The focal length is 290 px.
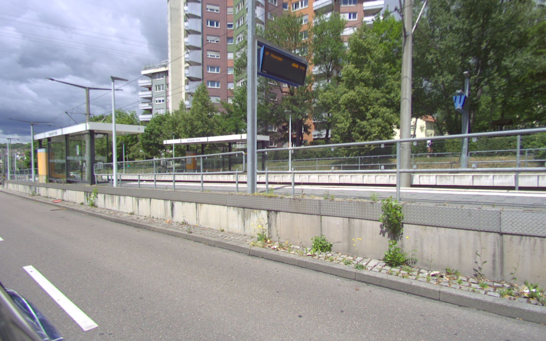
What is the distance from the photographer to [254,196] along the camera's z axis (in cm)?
589

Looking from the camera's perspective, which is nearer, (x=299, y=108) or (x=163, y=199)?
(x=163, y=199)

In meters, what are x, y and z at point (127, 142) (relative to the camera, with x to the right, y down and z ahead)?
(-36.20, -6.94, 72.46)

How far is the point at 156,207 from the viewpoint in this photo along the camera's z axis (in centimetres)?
853

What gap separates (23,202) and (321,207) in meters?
18.9

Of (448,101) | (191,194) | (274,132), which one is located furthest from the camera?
(274,132)

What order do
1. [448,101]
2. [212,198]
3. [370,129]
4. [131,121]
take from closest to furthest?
[212,198], [370,129], [448,101], [131,121]

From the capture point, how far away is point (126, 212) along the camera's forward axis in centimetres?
994

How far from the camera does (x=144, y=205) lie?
900 centimetres

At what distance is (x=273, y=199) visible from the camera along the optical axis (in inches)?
220

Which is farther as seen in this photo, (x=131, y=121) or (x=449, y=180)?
(x=131, y=121)

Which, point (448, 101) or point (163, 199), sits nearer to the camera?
point (163, 199)

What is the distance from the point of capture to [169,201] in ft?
26.4

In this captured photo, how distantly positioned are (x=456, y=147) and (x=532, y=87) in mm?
6406

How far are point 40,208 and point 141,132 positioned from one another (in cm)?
566

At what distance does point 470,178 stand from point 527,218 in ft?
29.4

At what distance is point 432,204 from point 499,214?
2.32ft

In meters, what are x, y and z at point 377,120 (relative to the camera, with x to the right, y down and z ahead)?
(7.75, -3.63, 22.06)

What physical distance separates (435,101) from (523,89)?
6.02 meters

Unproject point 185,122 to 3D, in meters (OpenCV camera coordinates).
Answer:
(-12.26, -6.51, 41.01)

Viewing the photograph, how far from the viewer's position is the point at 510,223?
134 inches

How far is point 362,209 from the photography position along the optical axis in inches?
176

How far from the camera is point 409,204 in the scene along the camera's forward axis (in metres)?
4.06
